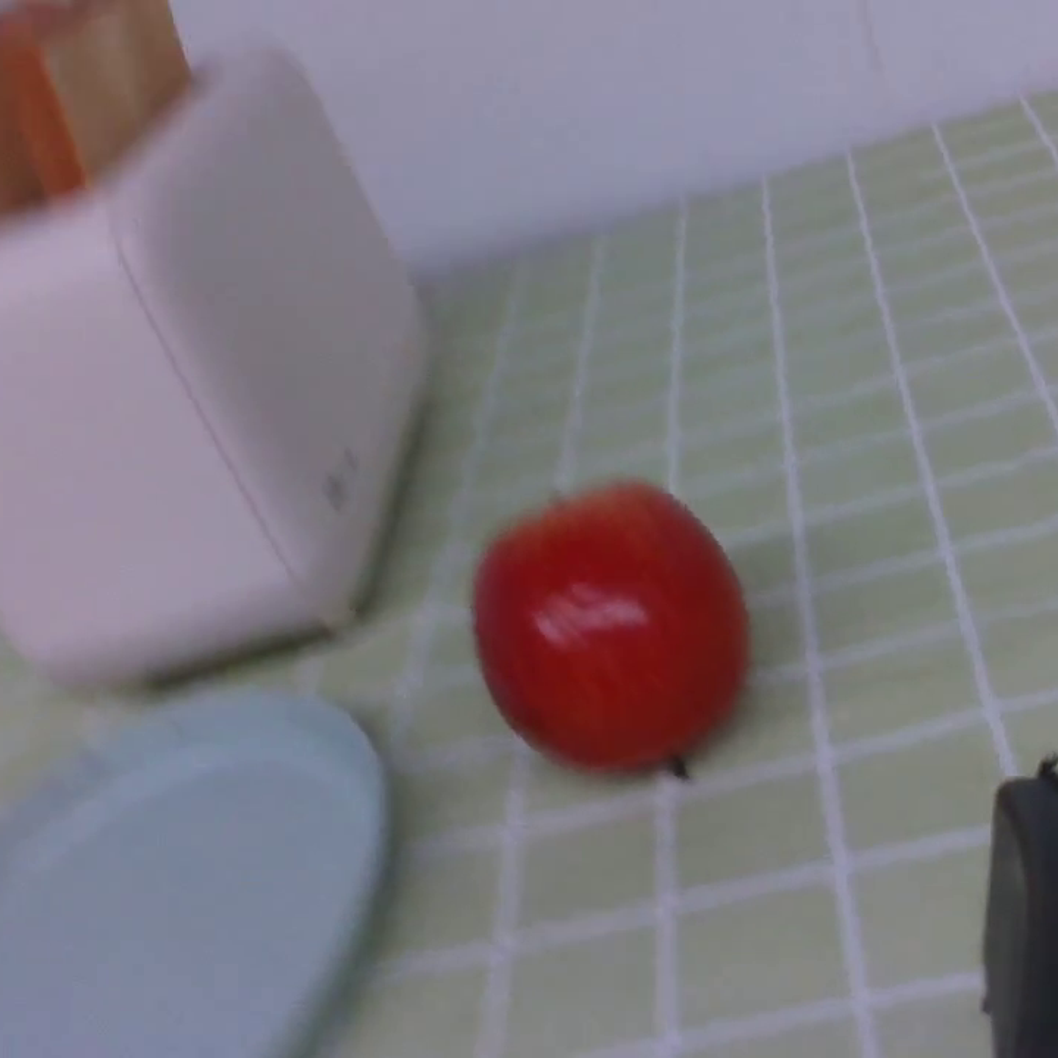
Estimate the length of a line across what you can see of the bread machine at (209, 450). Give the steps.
Physical size ≈ 17.0 cm
Edge pixels: (59, 207), (320, 629)
Size in pixels = √((320 − 59)² + (629 − 207)²) = 496 px
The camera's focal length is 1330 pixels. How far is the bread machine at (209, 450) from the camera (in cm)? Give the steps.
Depth = focal length × physical size / size in pixels = 1330 × 17.0 / 496 = 45.6 cm
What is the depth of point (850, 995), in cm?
31.1
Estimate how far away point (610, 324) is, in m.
0.676
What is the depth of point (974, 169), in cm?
68.2
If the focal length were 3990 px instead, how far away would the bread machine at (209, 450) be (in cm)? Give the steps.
Depth = focal length × physical size / size in pixels = 3990 × 17.0 / 496 = 136.8 cm
